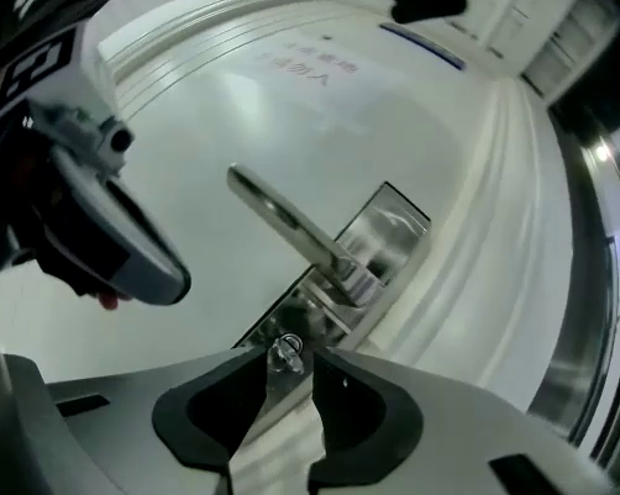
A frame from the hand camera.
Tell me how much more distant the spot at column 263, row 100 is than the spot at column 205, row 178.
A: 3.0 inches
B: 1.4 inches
B: 1.4 inches
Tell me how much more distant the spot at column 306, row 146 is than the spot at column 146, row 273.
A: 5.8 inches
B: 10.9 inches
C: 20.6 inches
A: 5.8 inches
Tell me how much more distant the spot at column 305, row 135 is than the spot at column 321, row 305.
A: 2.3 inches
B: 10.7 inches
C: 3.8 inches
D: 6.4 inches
A: 2.3 inches
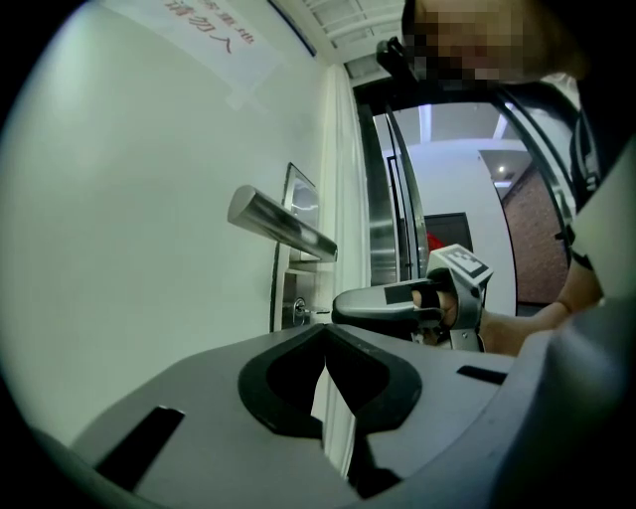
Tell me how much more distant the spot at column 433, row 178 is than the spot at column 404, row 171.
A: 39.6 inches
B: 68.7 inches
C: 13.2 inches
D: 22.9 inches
B: 68.7 inches
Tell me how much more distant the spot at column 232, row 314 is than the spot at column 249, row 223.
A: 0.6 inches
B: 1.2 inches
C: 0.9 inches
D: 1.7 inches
D: 1.7 inches
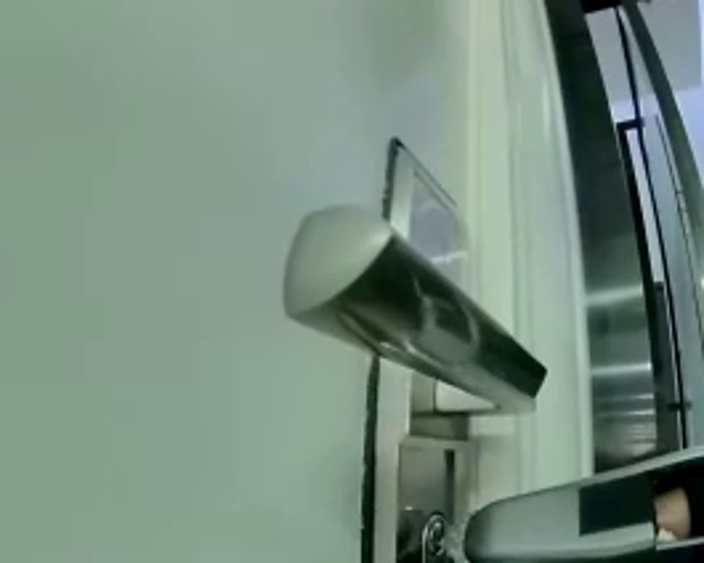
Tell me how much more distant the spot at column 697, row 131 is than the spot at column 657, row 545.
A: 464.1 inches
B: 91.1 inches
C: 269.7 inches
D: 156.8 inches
B: 91.1 inches
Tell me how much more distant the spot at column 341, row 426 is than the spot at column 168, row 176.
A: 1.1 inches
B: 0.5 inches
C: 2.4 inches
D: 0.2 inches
A: 1.1 inches
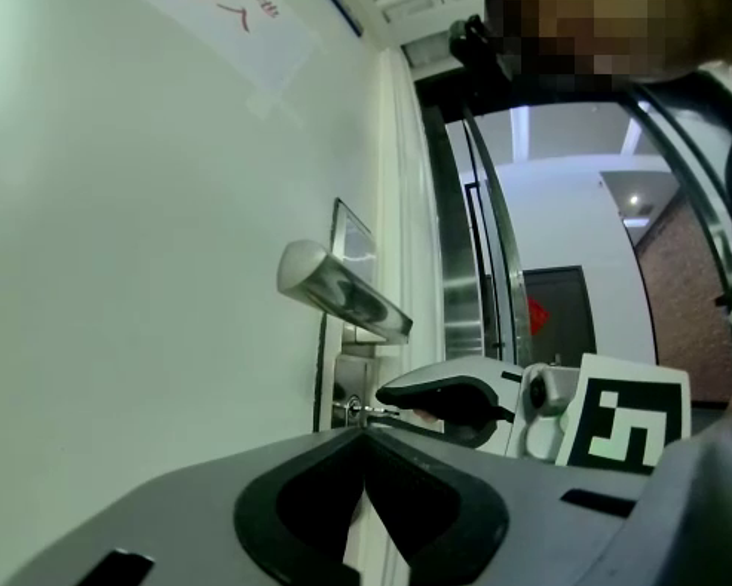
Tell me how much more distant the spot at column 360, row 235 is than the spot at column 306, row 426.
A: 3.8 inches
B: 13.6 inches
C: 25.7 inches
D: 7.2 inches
A: 3.8 inches
